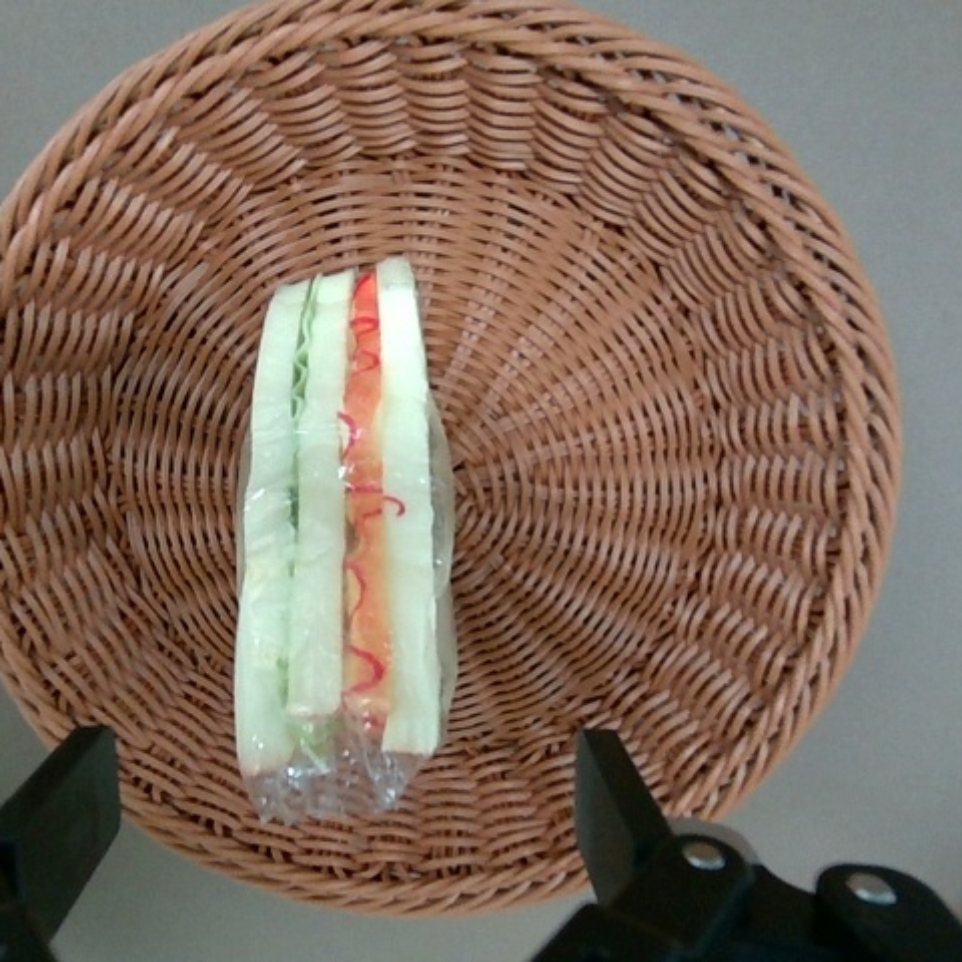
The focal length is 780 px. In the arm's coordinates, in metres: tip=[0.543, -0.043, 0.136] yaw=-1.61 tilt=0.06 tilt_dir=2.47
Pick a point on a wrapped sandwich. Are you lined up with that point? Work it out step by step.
Wrapped sandwich: at (347, 540)
Where the gripper would land: (357, 713)
Offset right in the picture ~ -0.004 m
Offset up in the picture ~ 0.033 m
Picture right, in the arm's axes = (cos(yaw), sin(yaw)) = (cos(-1.61), sin(-1.61)) = (-0.039, -0.999)
Picture up, in the arm's axes = (-sin(yaw), cos(yaw)) = (0.999, -0.039)
Move = offset right * picture right + offset up * picture up = -0.004 * (-0.039, -0.999) + 0.033 * (0.999, -0.039) = (0.033, 0.003) m
Target = tip + move = (0.543, -0.043) + (0.033, 0.003) = (0.576, -0.040) m
Distance to move = sqrt(0.033**2 + 0.003**2) = 0.033 m
Lined up (within 0.02 m)? 0.033 >= 0.02, so no
